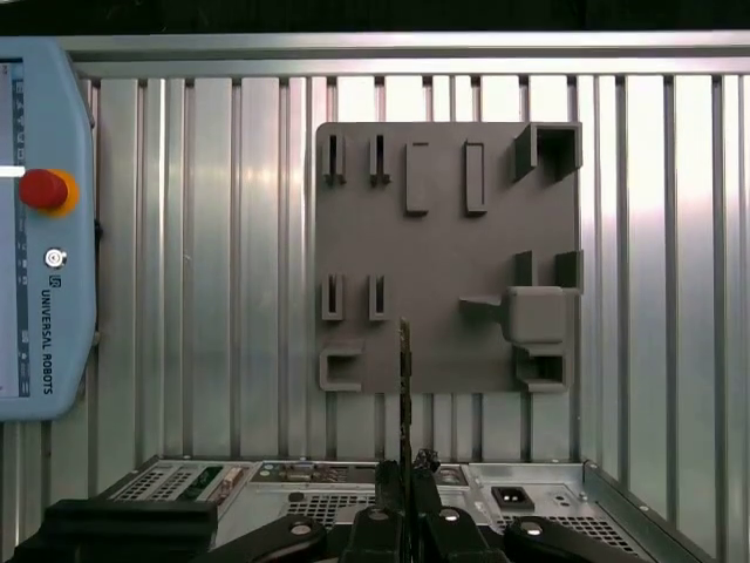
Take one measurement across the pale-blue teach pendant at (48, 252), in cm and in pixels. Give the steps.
Physical size ≈ 29.0 cm
Endpoints: (48, 39), (48, 419)
Apparent size = 419 - 39 = 380 px
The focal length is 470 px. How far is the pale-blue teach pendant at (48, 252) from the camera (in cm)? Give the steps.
Distance = focal length · physical size / apparent size = 470 · 29.0 / 380 = 35.9 cm
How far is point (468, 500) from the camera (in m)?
0.30
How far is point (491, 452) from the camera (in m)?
0.38
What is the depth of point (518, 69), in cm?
37.8
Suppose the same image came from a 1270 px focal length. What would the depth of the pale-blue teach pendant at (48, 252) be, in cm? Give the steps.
Distance = focal length · physical size / apparent size = 1270 · 29.0 / 380 = 96.9 cm
